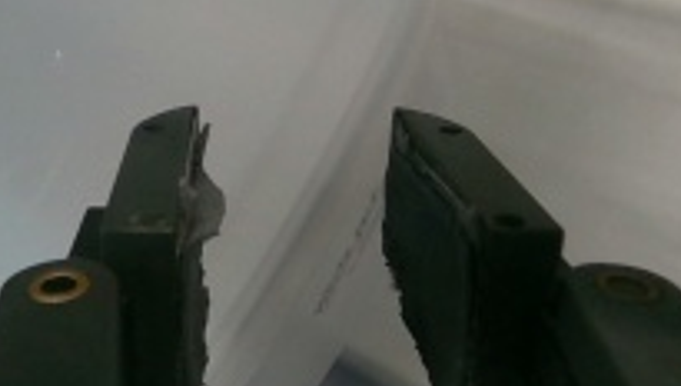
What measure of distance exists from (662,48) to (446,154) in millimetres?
142

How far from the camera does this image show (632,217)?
0.177 m

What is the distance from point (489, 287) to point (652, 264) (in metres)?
0.110

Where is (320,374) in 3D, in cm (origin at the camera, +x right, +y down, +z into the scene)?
(-0.5, 4.2, 17.4)

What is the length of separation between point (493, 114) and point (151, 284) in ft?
0.473

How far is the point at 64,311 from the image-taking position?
0.061 meters

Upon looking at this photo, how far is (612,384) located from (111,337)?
4.0 centimetres

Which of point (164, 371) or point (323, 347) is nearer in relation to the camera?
point (164, 371)

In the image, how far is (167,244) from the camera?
0.068 m

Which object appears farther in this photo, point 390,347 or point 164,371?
point 390,347

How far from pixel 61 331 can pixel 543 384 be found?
0.156 feet

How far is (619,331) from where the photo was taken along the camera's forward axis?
0.065m

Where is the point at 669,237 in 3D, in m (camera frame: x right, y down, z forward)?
(0.072, 0.009, 0.174)

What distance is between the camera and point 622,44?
0.679 ft

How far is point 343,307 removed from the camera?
0.170m

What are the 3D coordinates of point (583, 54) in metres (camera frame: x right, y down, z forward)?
(0.065, -0.038, 0.206)

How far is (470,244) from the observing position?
0.075 metres

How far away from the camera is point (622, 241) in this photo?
174 mm

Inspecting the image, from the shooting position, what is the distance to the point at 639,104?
0.640ft
